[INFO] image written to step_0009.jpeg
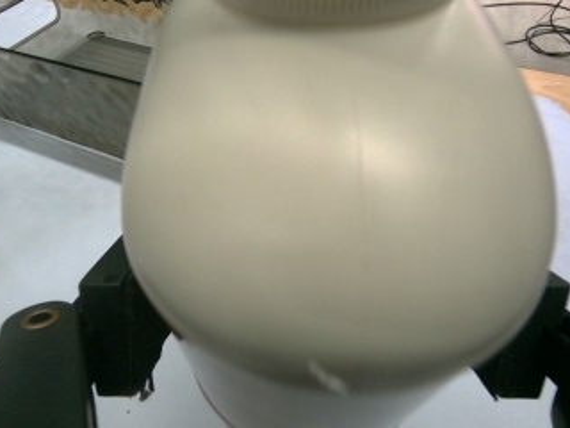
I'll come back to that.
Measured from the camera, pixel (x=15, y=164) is 29 cm away.
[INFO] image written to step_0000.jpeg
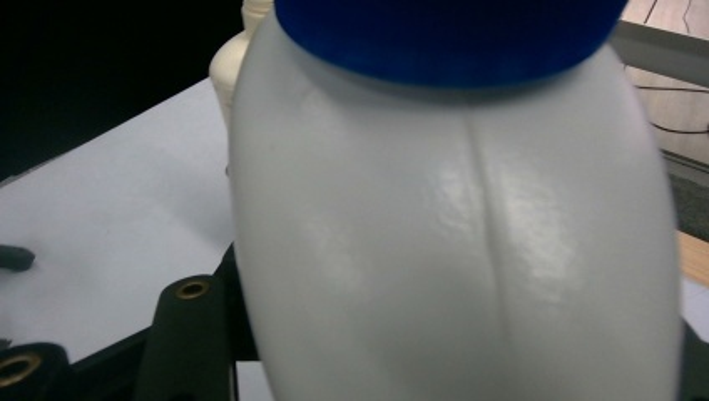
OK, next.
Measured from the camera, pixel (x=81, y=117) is 104 cm away.
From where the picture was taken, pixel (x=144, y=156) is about 44 cm away.
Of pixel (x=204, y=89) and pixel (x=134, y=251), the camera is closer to pixel (x=134, y=251).
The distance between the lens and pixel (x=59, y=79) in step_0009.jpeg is 24 cm.
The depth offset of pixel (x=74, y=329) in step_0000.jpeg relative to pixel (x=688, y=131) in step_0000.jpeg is -117 cm.
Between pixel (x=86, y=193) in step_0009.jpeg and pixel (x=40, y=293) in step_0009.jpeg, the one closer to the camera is pixel (x=40, y=293) in step_0009.jpeg.
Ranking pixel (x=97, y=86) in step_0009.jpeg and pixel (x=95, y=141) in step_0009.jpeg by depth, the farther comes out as pixel (x=95, y=141) in step_0009.jpeg.
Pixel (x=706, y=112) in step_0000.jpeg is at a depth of 155 cm.
